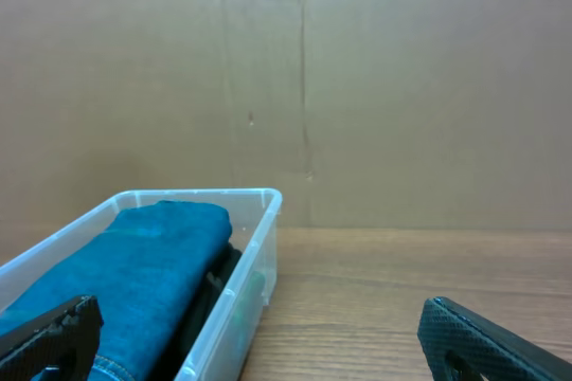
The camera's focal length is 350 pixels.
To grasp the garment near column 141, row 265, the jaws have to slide left.
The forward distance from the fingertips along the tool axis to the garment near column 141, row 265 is 21.7 centimeters.
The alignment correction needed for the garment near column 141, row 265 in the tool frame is 12.3 centimeters to the left and 14.7 centimeters down.
